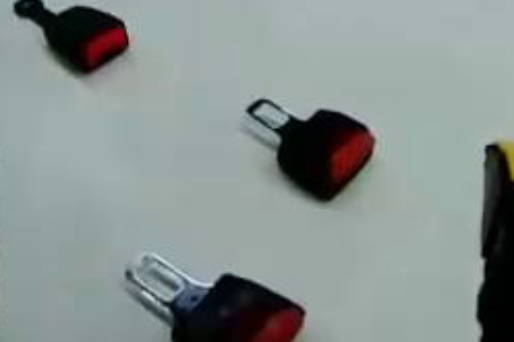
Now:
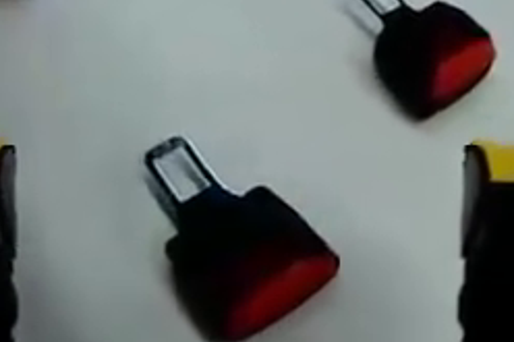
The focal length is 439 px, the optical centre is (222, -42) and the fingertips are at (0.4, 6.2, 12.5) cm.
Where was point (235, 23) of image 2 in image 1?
[158, 157]
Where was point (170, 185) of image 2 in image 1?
[155, 291]
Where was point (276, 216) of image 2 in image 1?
[245, 290]
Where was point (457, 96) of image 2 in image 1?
[351, 177]
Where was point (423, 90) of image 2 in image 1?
[324, 177]
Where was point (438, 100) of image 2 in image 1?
[337, 183]
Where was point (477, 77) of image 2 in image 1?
[364, 160]
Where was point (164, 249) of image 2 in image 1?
[169, 339]
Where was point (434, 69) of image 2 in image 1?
[330, 160]
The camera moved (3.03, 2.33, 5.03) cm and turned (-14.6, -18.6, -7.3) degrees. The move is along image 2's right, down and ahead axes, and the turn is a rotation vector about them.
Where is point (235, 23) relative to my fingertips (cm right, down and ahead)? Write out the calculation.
In image 1: (158, 157)
Lens distortion: too large to triangulate
Depth ~ 24.1 cm
Right of the camera = (x - centre x) * depth / focal length = (235 - 222) * 24.1 / 439 = 0.7 cm
Down from the camera = (y - centre y) * depth / focal length = (23 - (-42)) * 24.1 / 439 = 3.6 cm
Offset = (right, down, depth) - fingertips = (0.7, 3.6, 24.1) - (0.4, 6.2, 12.5) = (0.3, -2.6, 11.6) cm
Between the fingers? no
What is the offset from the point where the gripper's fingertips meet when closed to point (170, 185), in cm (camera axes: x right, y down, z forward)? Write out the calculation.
In image 1: (155, 291)
Lens distortion: too large to triangulate
Depth ~ 16.5 cm
Right of the camera ~ -2.1 cm
Down from the camera ~ 9.5 cm
Offset = (right, down, depth) - fingertips = (-2.1, 9.5, 16.5) - (0.4, 6.2, 12.5) = (-2.5, 3.3, 4.0) cm
Between the fingers? no
